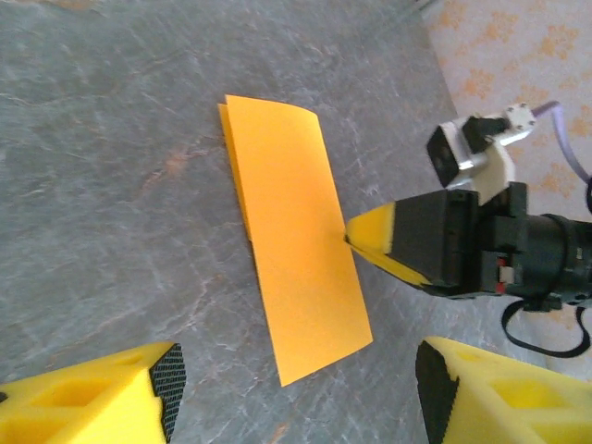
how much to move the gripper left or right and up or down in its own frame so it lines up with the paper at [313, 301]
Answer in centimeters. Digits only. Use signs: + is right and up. (1.2, -9.0)
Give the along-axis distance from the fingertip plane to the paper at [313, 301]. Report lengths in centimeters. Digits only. 13.8
